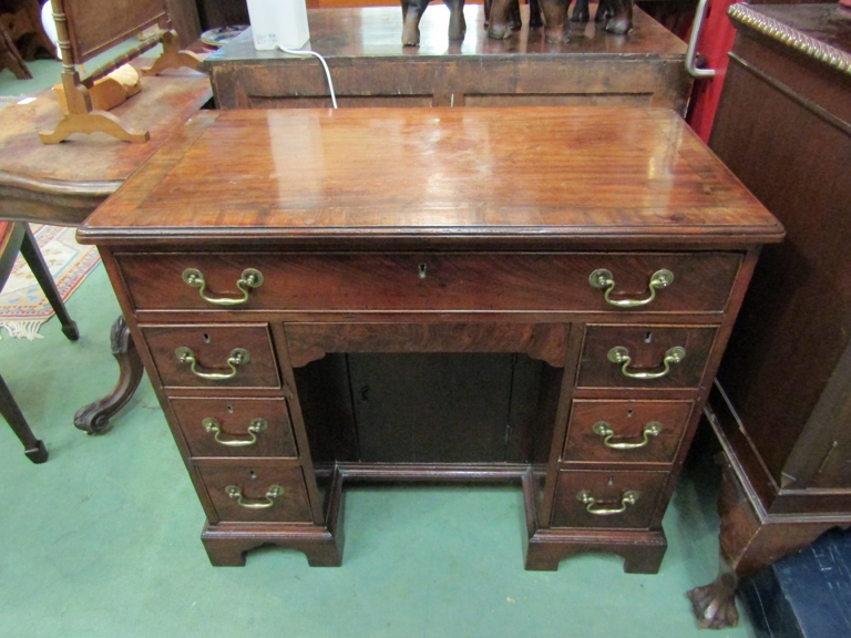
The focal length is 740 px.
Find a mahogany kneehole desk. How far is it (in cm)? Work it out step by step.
Location: (433, 311)
Endpoints: (123, 306), (732, 317)
Apparent size = sqrt((732 - 123)^2 + (317 - 306)^2) = 609 px
Actual size ≈ 82.1 cm
Distance from the camera = focal length * actual size / apparent size = 740 * 82.1 / 609 = 99.8 cm
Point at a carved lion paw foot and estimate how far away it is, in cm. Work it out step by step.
Location: (715, 605)
Endpoints: (699, 587), (732, 626)
Apparent size = sqrt((732 - 699)^2 + (626 - 587)^2) = 51 px
Actual size ≈ 8.0 cm
Distance from the camera = focal length * actual size / apparent size = 740 * 8.0 / 51 = 116.1 cm
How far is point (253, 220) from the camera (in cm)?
88.9
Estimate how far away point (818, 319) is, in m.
0.927
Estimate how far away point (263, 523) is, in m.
1.226
